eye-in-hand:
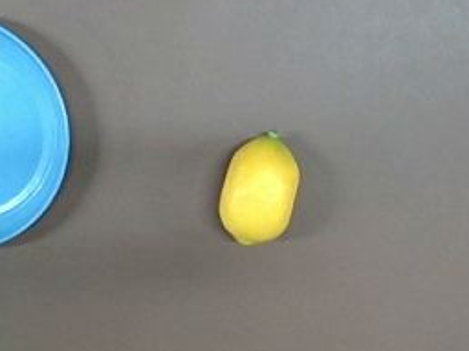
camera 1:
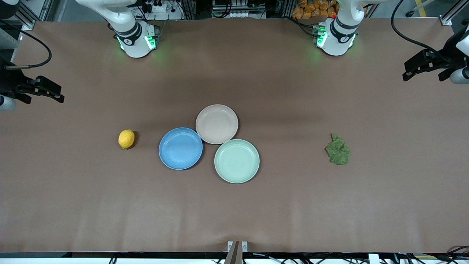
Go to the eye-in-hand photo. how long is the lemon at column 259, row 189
Around 9.2 cm.
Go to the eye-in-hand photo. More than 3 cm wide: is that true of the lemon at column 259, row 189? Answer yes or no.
Yes.
